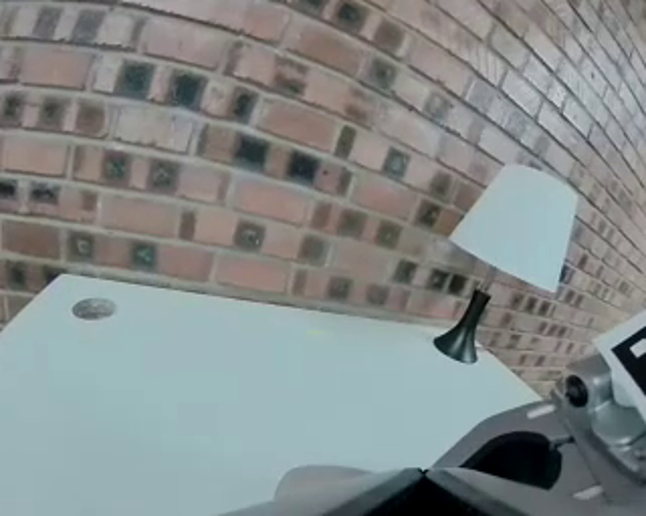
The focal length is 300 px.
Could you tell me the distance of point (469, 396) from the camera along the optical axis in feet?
1.299

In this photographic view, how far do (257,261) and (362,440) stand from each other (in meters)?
0.326

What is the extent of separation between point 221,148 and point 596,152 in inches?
33.02

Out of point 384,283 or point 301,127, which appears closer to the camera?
point 301,127

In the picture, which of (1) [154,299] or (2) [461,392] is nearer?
(2) [461,392]

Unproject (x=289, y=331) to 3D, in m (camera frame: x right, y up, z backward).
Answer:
(-0.053, -0.110, -0.461)

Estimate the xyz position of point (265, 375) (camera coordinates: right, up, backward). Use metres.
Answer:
(-0.072, -0.136, -0.349)

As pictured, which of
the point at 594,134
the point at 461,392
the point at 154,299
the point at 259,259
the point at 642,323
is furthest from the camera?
the point at 594,134

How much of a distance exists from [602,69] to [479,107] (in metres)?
0.421

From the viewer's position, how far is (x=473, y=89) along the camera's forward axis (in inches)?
19.00

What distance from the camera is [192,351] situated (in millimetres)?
357

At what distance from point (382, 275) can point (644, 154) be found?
94.3 cm

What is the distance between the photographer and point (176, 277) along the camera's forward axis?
1.592 feet

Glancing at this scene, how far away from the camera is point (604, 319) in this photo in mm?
816

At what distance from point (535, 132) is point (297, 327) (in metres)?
0.614

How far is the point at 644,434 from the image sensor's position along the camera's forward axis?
64mm

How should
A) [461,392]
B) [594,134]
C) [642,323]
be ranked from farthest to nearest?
[594,134], [461,392], [642,323]

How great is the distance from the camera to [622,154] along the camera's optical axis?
591mm

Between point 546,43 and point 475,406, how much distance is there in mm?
723

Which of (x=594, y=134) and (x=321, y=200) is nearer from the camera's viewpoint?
(x=321, y=200)

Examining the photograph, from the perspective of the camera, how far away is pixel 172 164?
43.7 cm

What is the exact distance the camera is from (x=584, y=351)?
2.782 feet

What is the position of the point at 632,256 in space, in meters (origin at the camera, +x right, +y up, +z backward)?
(1.099, 0.056, -0.748)
